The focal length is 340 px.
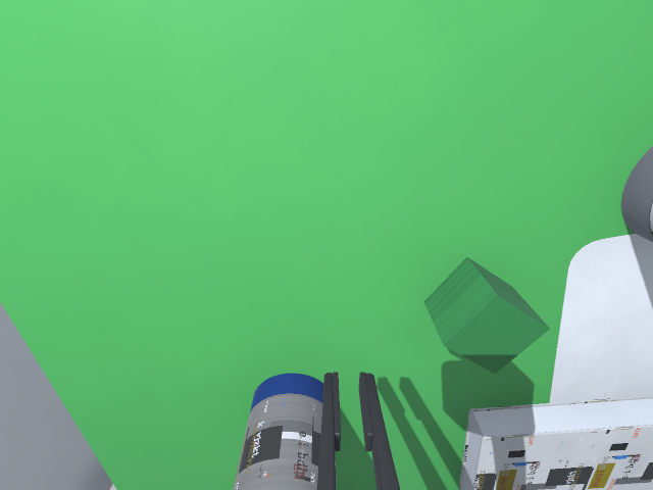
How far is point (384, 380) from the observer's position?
21.0 cm

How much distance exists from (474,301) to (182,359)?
16.6cm

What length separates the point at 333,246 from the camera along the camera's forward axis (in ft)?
0.549

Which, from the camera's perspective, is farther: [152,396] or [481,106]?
[152,396]

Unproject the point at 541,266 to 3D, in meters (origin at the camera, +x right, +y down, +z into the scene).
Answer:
(0.111, 0.011, 0.174)

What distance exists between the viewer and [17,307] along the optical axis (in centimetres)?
18.3

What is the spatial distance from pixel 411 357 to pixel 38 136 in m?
0.215

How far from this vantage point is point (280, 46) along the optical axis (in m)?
0.129

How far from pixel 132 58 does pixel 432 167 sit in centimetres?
13.0

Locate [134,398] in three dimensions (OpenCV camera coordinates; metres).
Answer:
(-0.123, 0.098, 0.215)

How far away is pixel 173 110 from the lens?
0.139 m

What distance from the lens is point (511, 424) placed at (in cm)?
21.1

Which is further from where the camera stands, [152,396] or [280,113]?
[152,396]

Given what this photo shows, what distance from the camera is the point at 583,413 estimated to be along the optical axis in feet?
0.697

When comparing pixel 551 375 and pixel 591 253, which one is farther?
pixel 551 375

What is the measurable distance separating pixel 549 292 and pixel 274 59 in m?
0.178

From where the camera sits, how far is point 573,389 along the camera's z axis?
0.703 feet
